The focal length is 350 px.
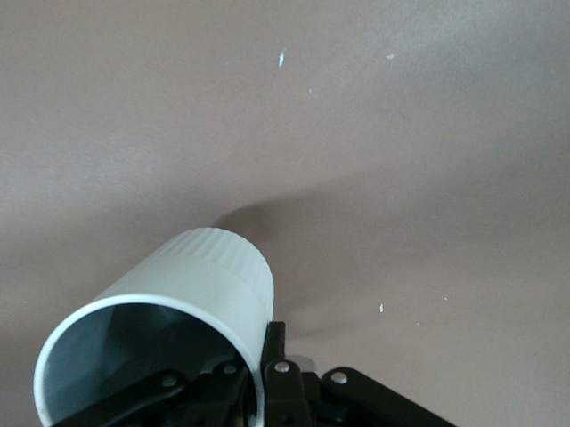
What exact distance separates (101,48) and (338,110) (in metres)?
0.15

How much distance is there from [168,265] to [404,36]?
0.616 feet

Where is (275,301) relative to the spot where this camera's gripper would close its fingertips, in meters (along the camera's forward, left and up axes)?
(0.086, -0.002, -0.003)

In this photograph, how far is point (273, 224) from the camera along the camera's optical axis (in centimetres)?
23.7

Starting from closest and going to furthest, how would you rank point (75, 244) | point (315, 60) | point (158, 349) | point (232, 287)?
1. point (232, 287)
2. point (158, 349)
3. point (315, 60)
4. point (75, 244)

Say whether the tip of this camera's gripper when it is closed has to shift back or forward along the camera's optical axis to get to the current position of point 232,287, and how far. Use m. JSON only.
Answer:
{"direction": "back", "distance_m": 0.025}

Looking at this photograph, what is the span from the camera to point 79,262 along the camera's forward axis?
24.8cm

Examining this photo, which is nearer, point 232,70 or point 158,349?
point 158,349

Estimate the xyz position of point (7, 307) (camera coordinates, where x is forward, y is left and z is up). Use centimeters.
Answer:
(25.9, 21.2, -7.0)

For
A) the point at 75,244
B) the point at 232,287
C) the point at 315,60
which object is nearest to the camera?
the point at 232,287

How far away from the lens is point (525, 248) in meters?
0.23

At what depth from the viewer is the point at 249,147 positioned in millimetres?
226

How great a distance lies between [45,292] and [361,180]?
0.24m

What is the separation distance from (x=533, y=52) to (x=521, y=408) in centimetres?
25.8

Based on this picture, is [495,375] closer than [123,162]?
No

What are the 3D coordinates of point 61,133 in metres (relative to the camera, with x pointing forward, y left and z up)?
(0.226, 0.149, 0.054)

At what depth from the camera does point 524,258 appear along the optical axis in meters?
0.24

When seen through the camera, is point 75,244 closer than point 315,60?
No

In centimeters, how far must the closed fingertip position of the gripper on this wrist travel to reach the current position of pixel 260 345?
3.2

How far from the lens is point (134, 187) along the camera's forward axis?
0.764ft

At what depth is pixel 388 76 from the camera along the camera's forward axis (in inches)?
8.36

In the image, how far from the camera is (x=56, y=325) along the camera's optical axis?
0.856ft

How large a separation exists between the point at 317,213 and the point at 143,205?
11.9cm

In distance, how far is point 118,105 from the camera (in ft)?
0.72

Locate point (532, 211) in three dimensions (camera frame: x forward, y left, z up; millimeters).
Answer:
(229, -164, 2)

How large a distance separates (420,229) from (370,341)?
9.2 centimetres

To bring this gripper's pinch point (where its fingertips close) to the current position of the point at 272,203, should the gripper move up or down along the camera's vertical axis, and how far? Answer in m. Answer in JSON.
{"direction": "up", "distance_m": 0.068}
